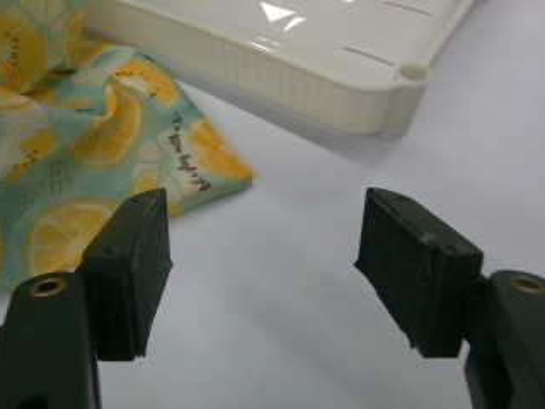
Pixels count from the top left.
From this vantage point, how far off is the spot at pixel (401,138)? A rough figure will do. 0.21m.
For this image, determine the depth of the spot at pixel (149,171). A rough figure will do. 0.19m.
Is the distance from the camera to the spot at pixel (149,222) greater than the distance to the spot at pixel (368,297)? No.
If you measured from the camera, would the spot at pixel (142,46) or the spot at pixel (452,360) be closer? The spot at pixel (452,360).
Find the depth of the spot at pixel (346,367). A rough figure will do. 0.15m.
